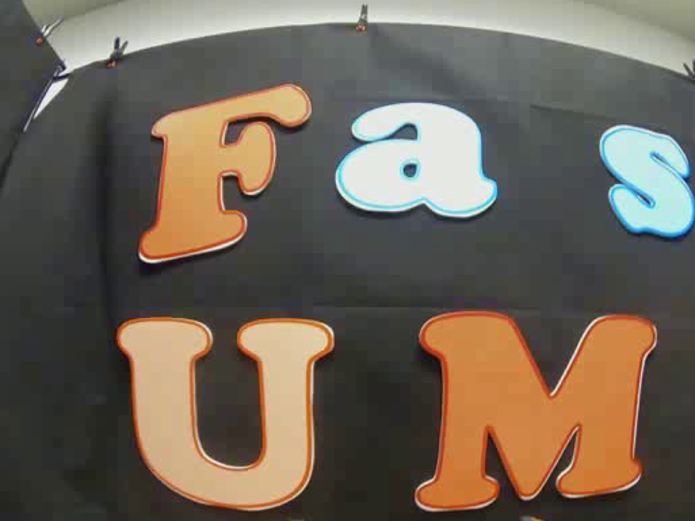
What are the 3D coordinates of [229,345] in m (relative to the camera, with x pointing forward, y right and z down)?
(0.546, -0.157, 0.121)

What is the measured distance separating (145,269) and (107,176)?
221 mm

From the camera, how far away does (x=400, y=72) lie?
0.661m

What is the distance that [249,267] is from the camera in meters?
0.579

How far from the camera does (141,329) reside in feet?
1.831

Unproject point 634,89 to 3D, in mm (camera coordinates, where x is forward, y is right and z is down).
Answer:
(631, 509, -401)

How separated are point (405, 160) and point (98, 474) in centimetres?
69.1

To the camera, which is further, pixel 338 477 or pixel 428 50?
pixel 428 50

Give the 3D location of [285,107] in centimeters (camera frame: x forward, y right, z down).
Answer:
(65.5, -10.5, -28.1)

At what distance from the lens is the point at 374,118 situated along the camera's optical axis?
63.6 cm

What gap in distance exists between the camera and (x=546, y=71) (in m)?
0.648

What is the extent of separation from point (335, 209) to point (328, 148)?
0.114 meters

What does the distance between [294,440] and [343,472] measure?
0.258 ft

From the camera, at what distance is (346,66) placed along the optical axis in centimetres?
67.3

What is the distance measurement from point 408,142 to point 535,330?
0.355m

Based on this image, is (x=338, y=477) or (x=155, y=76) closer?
(x=338, y=477)

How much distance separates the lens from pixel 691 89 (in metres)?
0.629

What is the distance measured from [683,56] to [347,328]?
3.268 feet

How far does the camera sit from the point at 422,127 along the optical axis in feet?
2.055

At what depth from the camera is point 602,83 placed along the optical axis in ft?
2.089

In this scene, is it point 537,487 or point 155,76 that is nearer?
point 537,487
